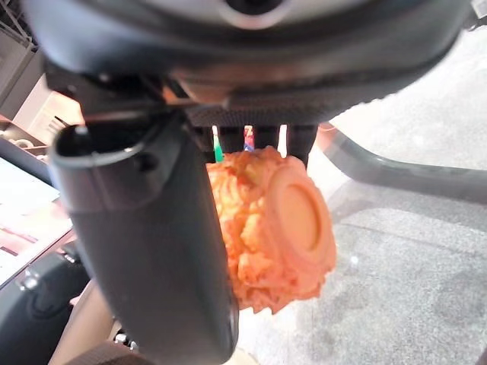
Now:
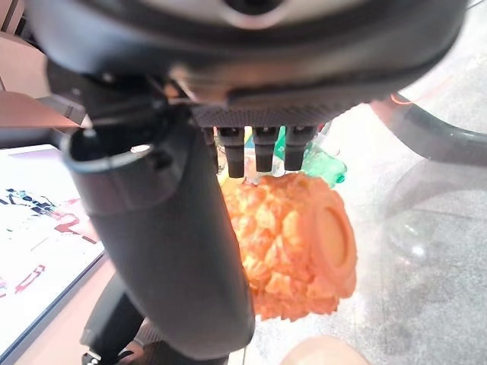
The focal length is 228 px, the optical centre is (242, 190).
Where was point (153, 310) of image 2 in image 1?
on the gripper
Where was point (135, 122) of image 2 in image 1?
on the gripper
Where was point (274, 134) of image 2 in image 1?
on the gripper
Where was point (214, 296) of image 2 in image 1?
moved
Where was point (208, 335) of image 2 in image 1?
moved
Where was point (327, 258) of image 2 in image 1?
moved
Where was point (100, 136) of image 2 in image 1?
on the gripper
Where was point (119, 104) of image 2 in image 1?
on the gripper
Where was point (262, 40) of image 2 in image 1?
on the gripper
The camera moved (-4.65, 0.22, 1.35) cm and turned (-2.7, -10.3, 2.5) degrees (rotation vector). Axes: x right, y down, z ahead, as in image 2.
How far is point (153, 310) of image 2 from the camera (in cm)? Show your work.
In image 1: it moves with the camera, so can't triangulate
Depth ≈ 6.4 cm
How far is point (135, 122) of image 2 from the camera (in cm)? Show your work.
In image 1: it moves with the camera, so can't triangulate
Depth ≈ 4.8 cm
